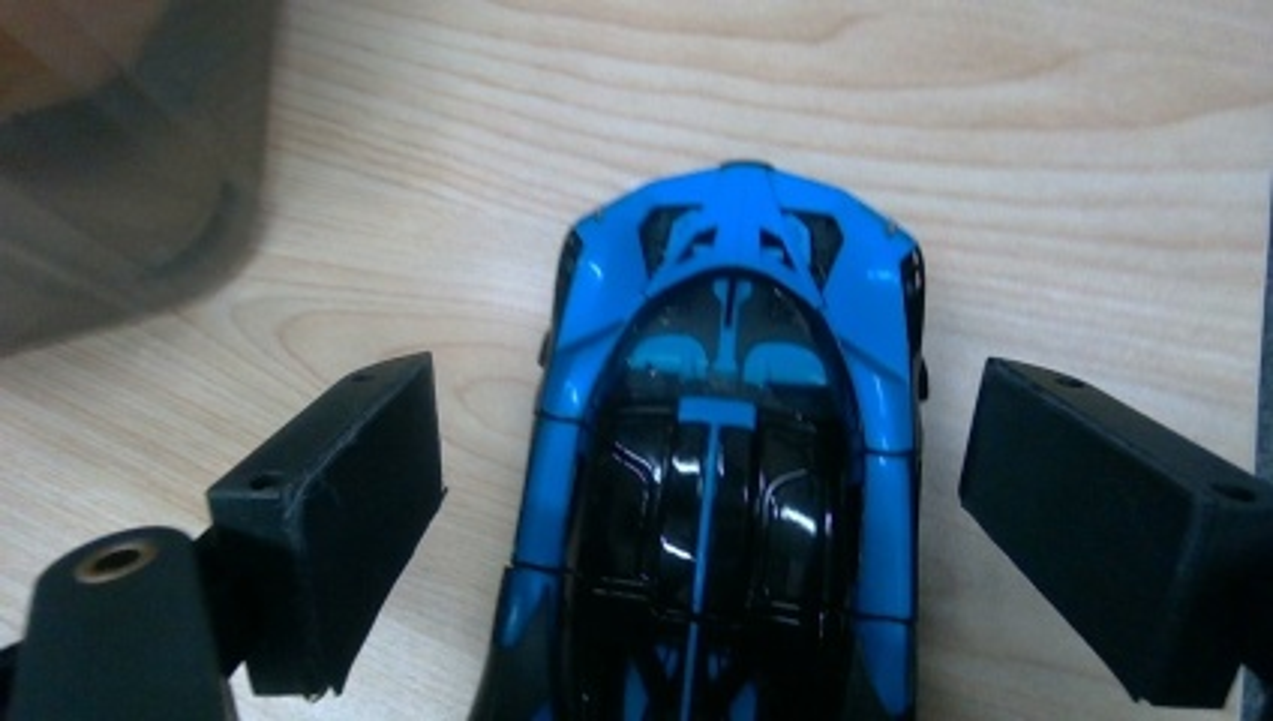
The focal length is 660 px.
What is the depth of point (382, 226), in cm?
16.4
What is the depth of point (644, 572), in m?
0.094
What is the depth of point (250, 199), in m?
0.174
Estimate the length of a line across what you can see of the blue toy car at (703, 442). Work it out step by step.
True span ≈ 6.1 cm
Edge pixels: (537, 436), (918, 451)
Span in pixels = sqrt((918 - 537)^2 + (451 - 436)^2) = 381 px
